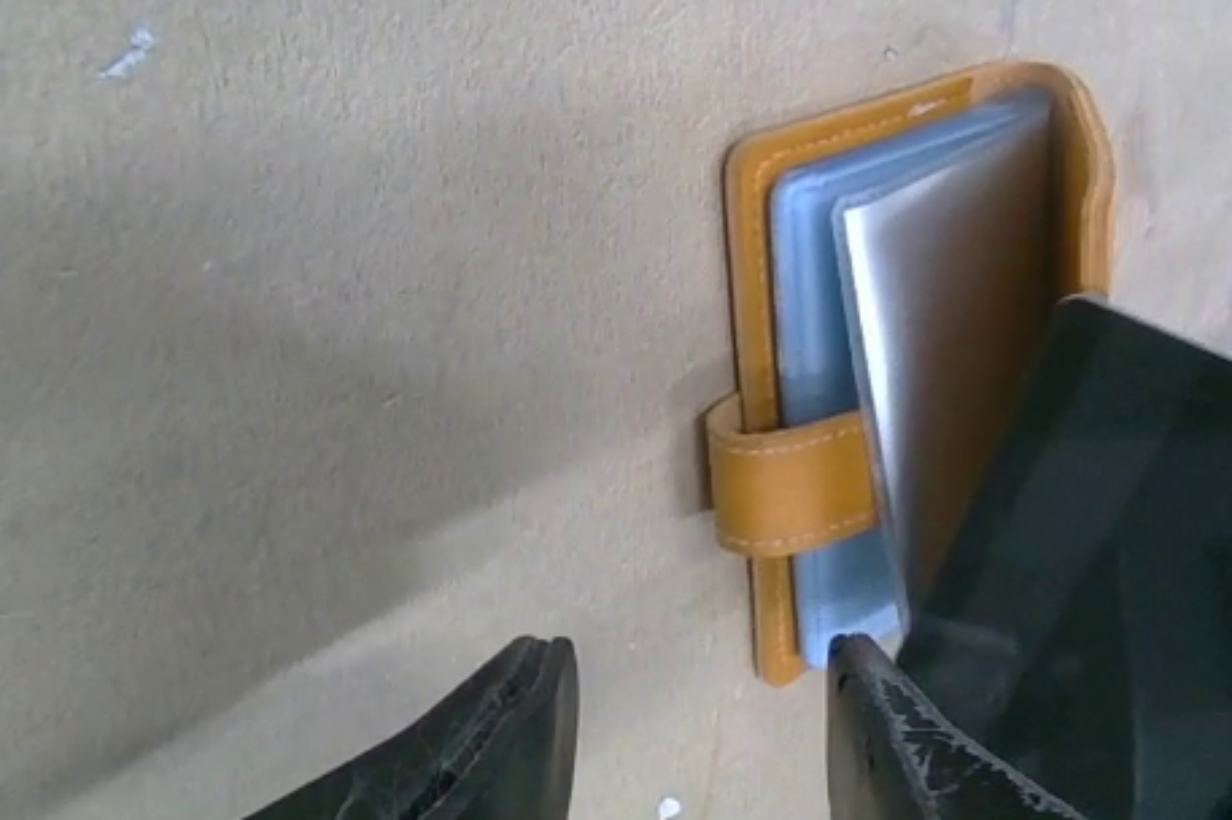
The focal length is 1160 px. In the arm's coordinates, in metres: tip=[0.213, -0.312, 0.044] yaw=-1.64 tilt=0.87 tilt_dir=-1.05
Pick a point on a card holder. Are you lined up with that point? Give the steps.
Card holder: at (917, 133)
Spot straight below the gripper: (532, 565)
Gap right in the picture ≈ 0.074 m
Gap up in the picture ≈ 0.057 m
Picture right, in the arm's axes = (cos(yaw), sin(yaw)) = (cos(-1.64), sin(-1.64)) = (-0.069, -0.998)
Picture up, in the arm's axes = (-sin(yaw), cos(yaw)) = (0.998, -0.069)
Move = gap right × picture right + gap up × picture up = 0.074 × (-0.069, -0.998) + 0.057 × (0.998, -0.069) = (0.052, -0.078) m
Target = tip + move = (0.213, -0.312) + (0.052, -0.078) = (0.265, -0.390) m
Distance to move = √(0.052² + (-0.078)²) = 0.094 m
Lined up (within 0.02 m)? 0.094 ≥ 0.02, so no
